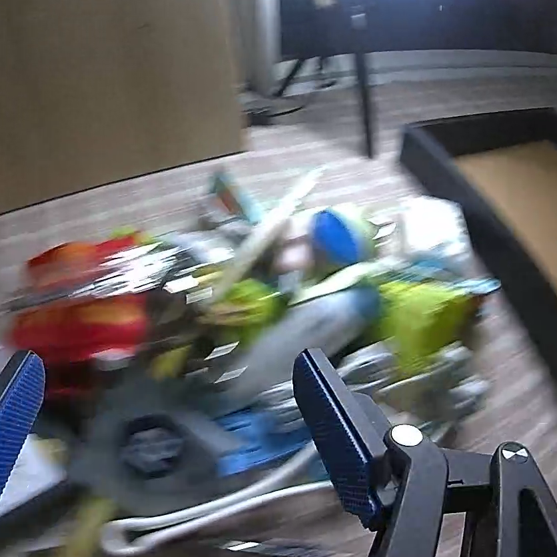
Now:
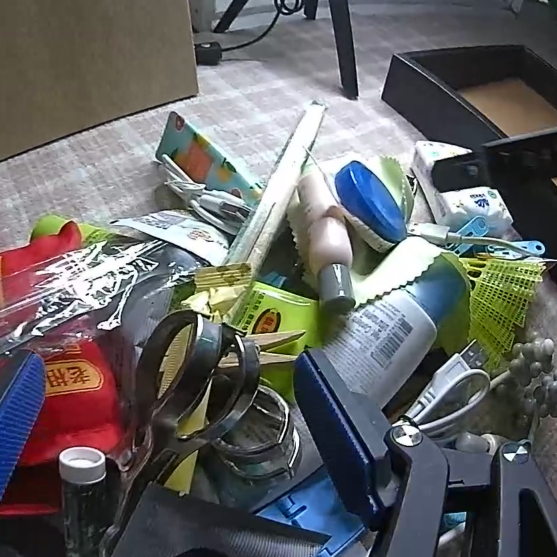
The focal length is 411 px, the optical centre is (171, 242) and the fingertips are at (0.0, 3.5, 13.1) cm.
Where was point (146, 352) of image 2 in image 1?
[165, 310]
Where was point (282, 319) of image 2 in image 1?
[250, 303]
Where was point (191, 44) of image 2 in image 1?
[243, 111]
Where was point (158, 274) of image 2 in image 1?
[183, 266]
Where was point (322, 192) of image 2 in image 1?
[296, 228]
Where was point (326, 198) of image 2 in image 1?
[297, 232]
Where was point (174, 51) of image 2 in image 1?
[227, 117]
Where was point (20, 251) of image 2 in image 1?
[101, 246]
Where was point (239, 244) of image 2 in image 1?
[236, 254]
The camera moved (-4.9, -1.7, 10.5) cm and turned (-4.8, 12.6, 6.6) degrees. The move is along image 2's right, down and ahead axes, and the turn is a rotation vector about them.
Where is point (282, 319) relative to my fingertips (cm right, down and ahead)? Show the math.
Match in image 1: (250, 303)
Lens distortion: small
Without the rotation = (250, 303) rotated by (4.8, -12.6, -6.6) degrees = (163, 263)
Disparity in x = 163 - 282 = -119 px
Pixels from centre = 163 - 171 = -8 px
Depth = (focal length · move right - pixels from centre · move ahead) / disparity = (411 · (-4.9) - (-8) · 10.5) / (-119) = (-2013.9 - (-84)) / (-119) = -1929.9 / (-119) = 16.2 cm
Right of the camera = (x - centre x) · depth / focal length = (282 - 171) · 16.2 / 411 = 4.4 cm
Down from the camera = (y - centre y) · depth / focal length = (319 - 242) · 16.2 / 411 = 3.0 cm
Offset = (right, down, depth) - fingertips = (4.4, 3.0, 16.2) - (0.0, 3.5, 13.1) = (4.4, -0.5, 3.1) cm
Between the fingers? no
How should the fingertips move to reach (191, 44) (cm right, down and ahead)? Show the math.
Match in image 1: (243, 111)
Lens distortion: significant, but it mostly cancels in the depth
Without the rotation = (243, 111) rotated by (4.8, -12.6, -6.6) degrees = (135, 71)
Disparity in x = 135 - 191 = -56 px
Pixels from centre = 135 - 171 = -36 px
Depth = (focal length · move right - pixels from centre · move ahead) / disparity = (411 · (-4.9) - (-36) · 10.5) / (-56) = (-2013.9 - (-378)) / (-56) = -1635.9 / (-56) = 29.2 cm
Right of the camera ≈ 1.6 cm
Down from the camera ≈ -15.4 cm
Offset = (right, down, depth) - fingertips = (1.6, -15.4, 29.2) - (0.0, 3.5, 13.1) = (1.6, -18.9, 16.1) cm
Between the fingers? no
